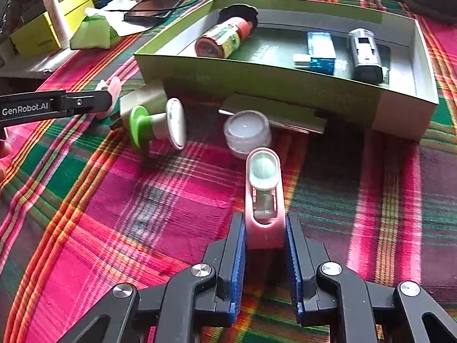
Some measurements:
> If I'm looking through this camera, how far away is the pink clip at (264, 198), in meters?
About 0.117 meters.
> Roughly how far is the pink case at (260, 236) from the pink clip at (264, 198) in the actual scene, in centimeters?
roughly 1.8 centimeters
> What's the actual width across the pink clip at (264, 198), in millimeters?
Something like 17 millimeters.
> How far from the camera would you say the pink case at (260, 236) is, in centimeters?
I'd say 10.8 centimeters.
